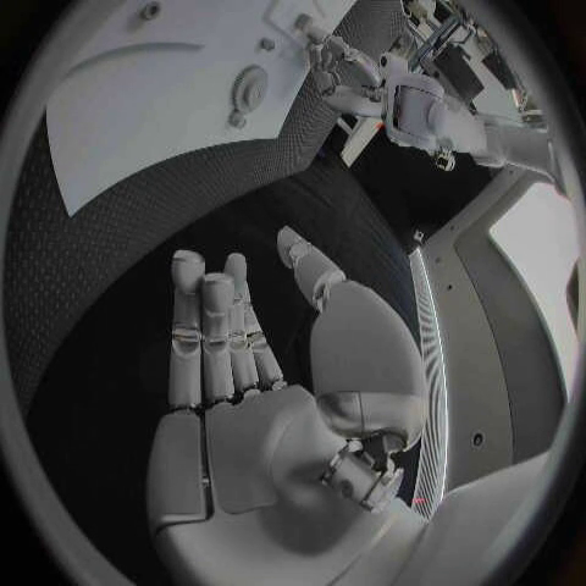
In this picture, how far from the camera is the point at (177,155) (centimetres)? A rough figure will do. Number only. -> 16
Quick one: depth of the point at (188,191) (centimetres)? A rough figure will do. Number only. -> 22
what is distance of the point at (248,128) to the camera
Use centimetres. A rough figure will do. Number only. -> 23
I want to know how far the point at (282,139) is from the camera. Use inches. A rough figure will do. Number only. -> 14
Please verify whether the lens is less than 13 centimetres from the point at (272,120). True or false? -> False.
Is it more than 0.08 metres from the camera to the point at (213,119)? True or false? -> True.
